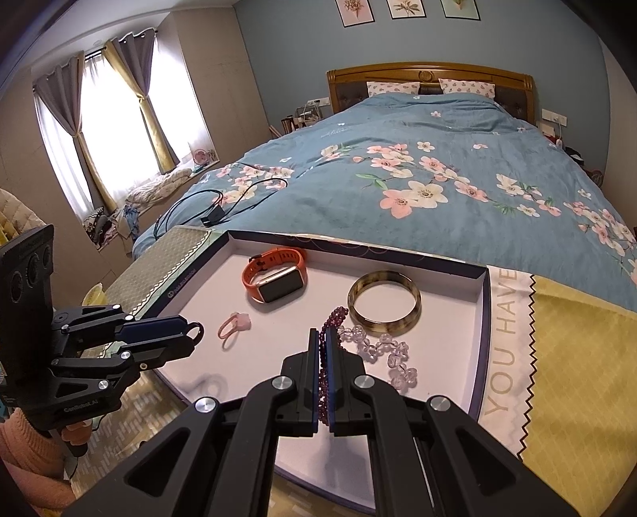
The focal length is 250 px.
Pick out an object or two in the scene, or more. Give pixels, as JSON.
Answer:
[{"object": "clear bead bracelet", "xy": [393, 356]}]

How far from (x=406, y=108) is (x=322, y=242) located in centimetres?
161.4

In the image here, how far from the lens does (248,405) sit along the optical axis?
0.07 metres

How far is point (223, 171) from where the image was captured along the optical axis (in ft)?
3.24

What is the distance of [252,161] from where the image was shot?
3.329 ft

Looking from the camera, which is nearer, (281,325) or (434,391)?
(434,391)

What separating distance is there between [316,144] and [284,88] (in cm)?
189.3

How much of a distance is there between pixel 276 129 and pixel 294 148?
1901mm

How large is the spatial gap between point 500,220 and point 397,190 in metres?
0.22

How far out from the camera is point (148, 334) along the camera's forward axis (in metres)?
0.15

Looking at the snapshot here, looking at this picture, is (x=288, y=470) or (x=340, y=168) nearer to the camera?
(x=288, y=470)

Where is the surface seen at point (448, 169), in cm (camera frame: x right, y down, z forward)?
(35.6, -29.2, 56.3)

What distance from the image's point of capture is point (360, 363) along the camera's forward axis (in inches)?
3.66

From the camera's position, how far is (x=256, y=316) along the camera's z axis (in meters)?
0.22

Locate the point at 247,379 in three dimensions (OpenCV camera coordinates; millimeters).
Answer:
(-58, 83, 177)

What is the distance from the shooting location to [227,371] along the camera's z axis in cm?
18.5

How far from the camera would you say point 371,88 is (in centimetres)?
153.2

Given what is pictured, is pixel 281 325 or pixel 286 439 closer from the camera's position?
pixel 286 439
